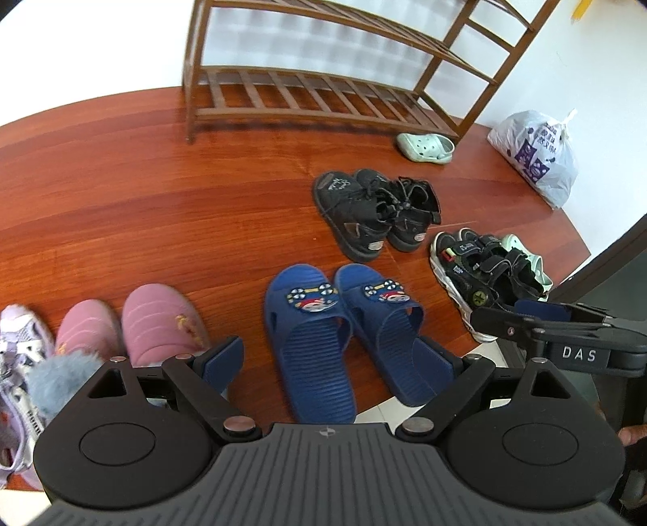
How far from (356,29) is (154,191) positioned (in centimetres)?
59.9

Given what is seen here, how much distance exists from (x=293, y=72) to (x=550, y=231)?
0.888m

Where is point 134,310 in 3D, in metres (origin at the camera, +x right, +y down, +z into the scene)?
(-0.185, 0.042, 0.241)

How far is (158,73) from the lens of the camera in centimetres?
47.5

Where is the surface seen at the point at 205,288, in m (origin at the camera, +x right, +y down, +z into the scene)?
(-0.144, 0.026, 0.327)

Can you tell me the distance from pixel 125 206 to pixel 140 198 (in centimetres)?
2.6

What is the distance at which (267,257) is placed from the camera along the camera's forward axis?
1.245 feet

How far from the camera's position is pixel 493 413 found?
0.060 metres

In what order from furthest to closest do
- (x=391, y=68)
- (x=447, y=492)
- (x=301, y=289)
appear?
(x=391, y=68) > (x=301, y=289) > (x=447, y=492)

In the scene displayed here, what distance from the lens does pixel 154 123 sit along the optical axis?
443 mm

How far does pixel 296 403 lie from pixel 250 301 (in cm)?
12.8

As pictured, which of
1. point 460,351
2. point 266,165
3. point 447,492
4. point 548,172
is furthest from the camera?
point 548,172

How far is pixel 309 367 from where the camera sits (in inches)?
11.90

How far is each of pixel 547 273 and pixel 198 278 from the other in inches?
30.40

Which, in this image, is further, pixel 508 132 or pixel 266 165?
pixel 508 132

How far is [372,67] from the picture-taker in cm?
69.3

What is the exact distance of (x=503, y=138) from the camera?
35.89 inches

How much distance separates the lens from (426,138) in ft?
2.094

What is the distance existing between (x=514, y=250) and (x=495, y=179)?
478mm

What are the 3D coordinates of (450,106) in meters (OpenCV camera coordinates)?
(0.437, -0.580, 0.931)

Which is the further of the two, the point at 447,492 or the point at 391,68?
the point at 391,68

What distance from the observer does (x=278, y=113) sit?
47.8 centimetres

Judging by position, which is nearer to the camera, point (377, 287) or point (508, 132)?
point (377, 287)
